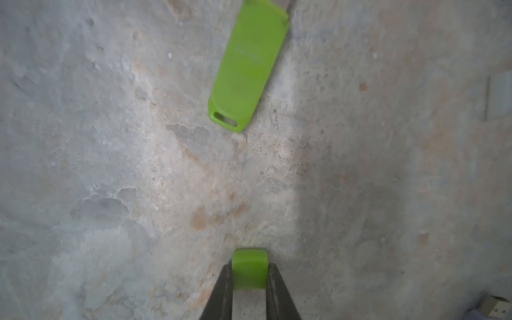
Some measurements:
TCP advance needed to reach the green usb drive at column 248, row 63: 0.7 inches
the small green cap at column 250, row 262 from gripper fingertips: 0.5 inches
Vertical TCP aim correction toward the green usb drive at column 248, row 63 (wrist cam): up
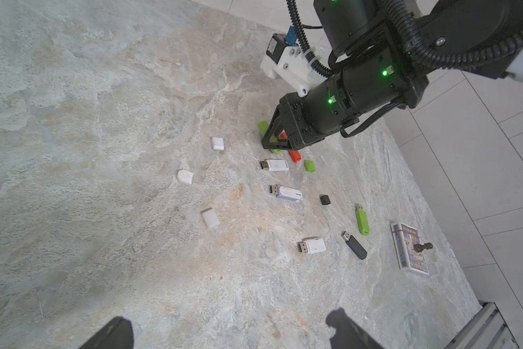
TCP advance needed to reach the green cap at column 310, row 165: 12.7 inches
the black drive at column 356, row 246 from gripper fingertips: 14.1 inches
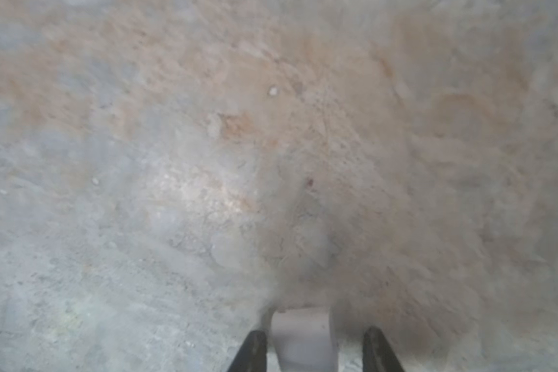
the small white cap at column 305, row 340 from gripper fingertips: 0.2 inches
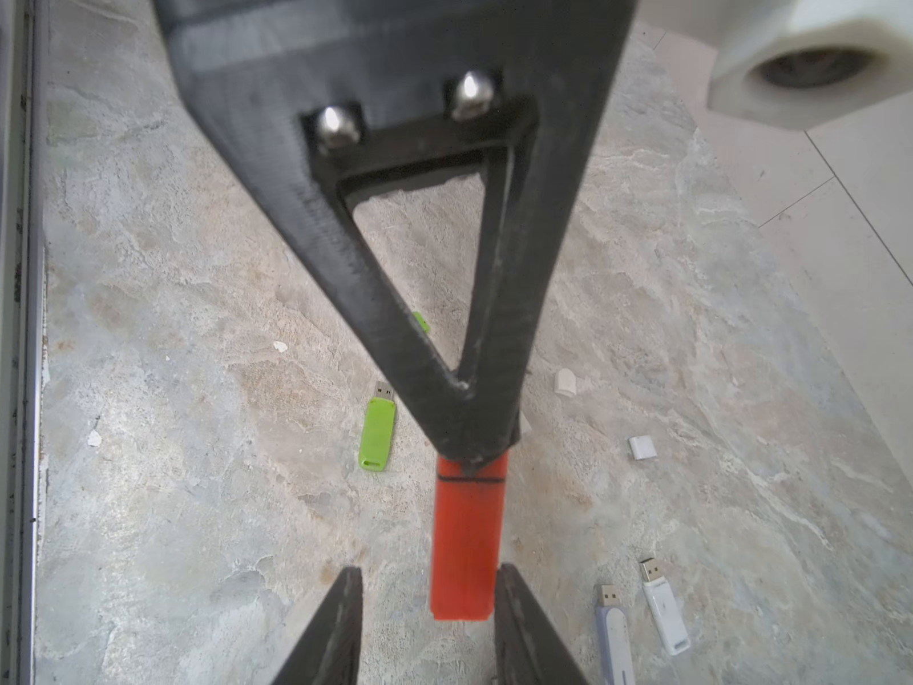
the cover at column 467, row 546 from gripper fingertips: 0.5 inches
